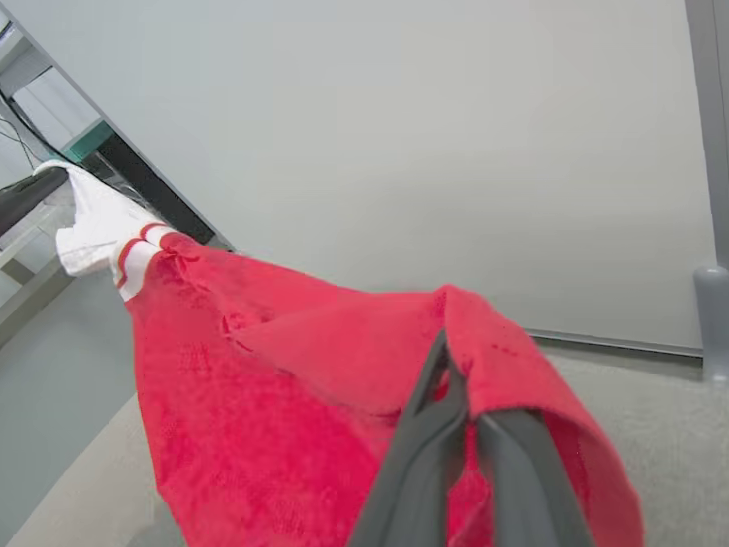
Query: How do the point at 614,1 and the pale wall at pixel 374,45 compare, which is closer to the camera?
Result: point at 614,1
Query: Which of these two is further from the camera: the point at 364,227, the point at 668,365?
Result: point at 364,227
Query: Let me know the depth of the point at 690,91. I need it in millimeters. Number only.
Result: 345
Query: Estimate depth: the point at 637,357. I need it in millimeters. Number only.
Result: 567
